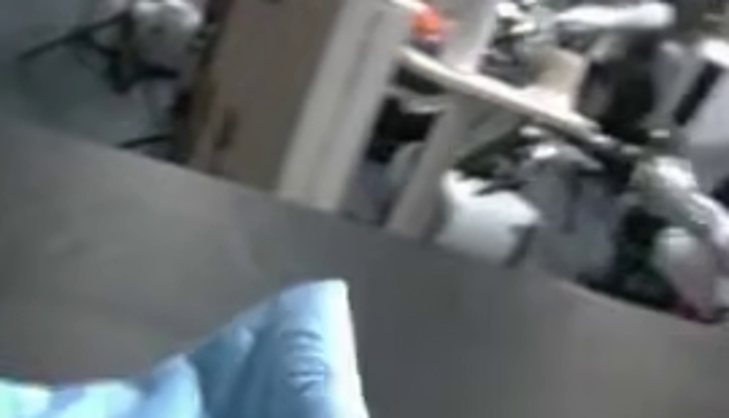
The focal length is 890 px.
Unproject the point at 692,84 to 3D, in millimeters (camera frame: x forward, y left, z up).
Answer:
(2115, -743, 281)

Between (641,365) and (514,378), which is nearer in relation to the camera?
(514,378)

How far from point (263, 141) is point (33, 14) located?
105.03 inches

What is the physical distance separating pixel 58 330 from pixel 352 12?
38.93 inches

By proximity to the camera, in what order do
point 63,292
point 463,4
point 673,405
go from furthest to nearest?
point 463,4
point 673,405
point 63,292

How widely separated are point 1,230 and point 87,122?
8.462 ft

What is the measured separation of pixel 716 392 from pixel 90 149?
0.47 metres

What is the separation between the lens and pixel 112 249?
1.516 ft

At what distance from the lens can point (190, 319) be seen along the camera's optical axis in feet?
1.43

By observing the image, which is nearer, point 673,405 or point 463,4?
point 673,405

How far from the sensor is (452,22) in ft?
4.97

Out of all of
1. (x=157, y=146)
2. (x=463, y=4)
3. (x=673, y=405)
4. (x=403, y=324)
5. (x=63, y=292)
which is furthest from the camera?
(x=157, y=146)

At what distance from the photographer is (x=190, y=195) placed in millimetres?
566

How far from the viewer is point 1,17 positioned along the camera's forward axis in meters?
3.53

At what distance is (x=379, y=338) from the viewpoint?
0.50m

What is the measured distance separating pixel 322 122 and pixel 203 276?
0.90 meters

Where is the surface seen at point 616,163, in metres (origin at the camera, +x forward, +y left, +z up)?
(1.783, -0.486, 0.087)

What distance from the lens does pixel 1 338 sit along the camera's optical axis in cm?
35.6

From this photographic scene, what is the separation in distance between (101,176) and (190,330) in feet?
0.51

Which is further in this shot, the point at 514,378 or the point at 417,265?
the point at 417,265

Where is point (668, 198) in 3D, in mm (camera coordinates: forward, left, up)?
(1785, -585, 19)

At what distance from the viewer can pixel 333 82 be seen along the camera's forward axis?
1.34 metres

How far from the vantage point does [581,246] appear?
3.89 metres
